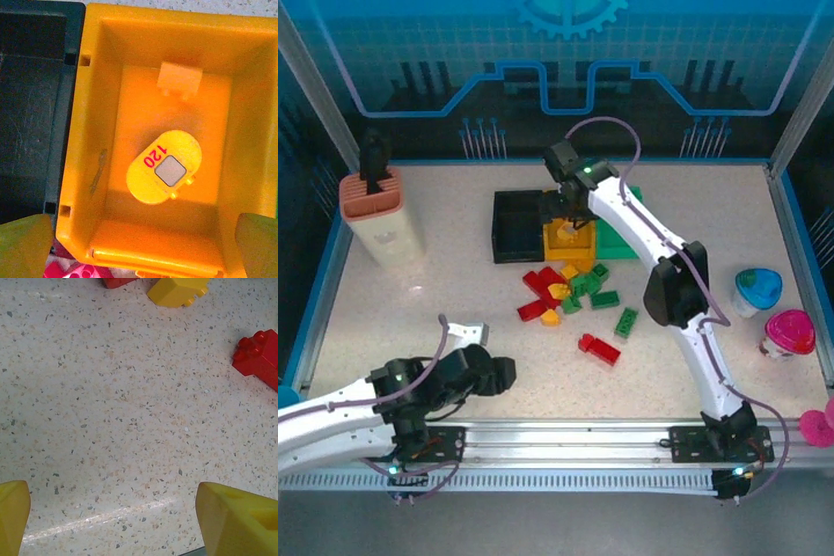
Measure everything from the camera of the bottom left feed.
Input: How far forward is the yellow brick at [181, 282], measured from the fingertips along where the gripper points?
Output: Around 13.9 cm.
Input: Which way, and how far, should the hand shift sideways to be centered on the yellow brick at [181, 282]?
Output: Right: 5.1 cm.
